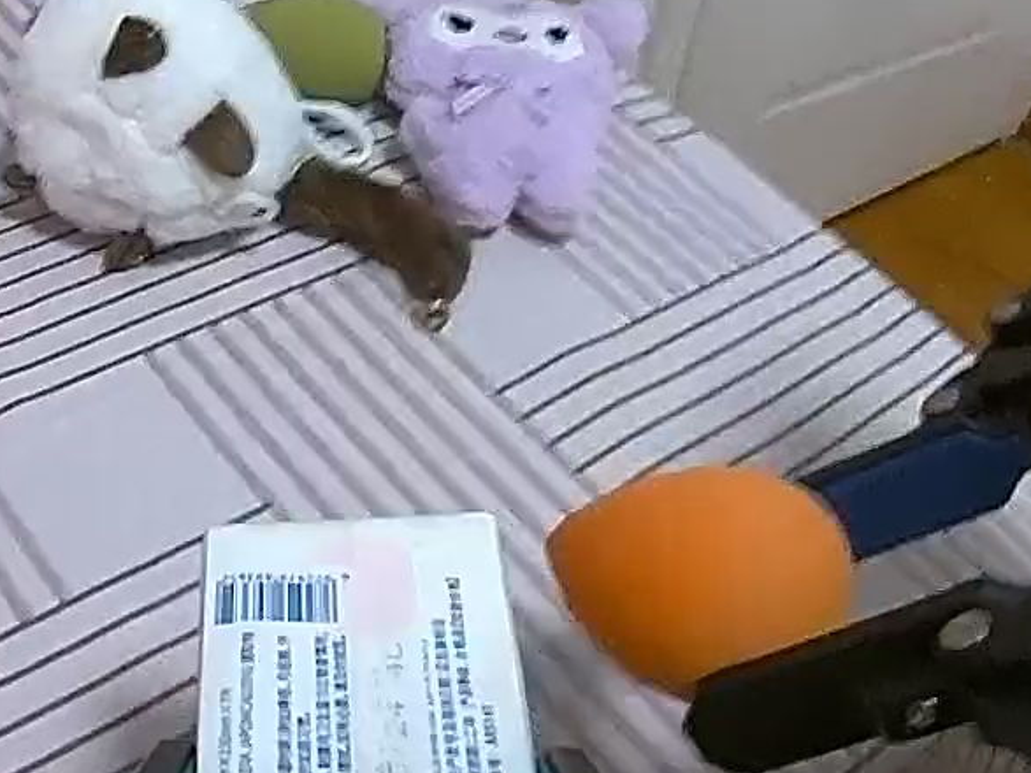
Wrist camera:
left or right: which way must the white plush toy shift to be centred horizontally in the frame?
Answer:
right
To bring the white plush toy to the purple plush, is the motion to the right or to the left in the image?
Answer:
right
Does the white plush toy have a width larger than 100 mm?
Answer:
no
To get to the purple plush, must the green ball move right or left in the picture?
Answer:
right
